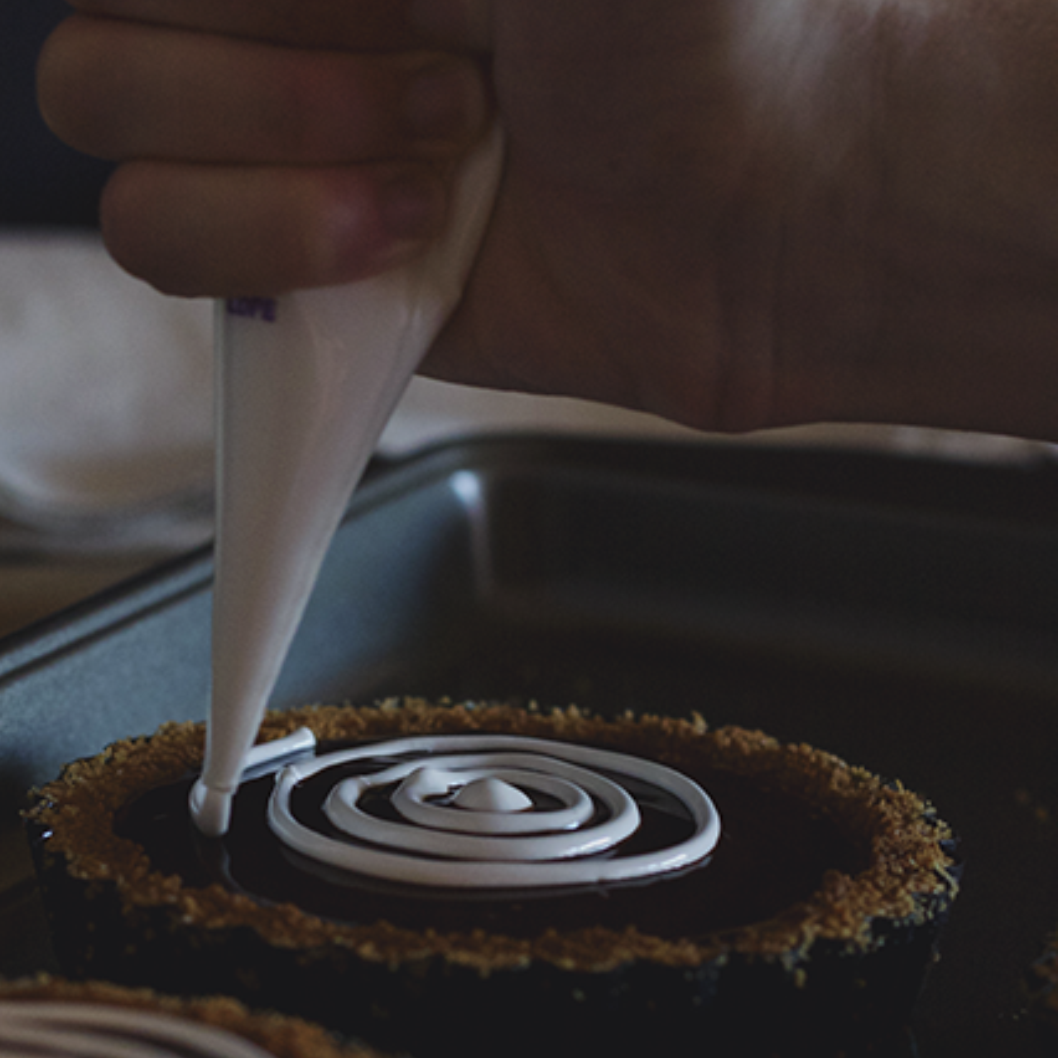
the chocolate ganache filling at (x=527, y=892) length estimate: 9.9 cm
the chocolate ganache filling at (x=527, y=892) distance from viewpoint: 44.2 cm
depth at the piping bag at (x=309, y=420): 42.9 cm
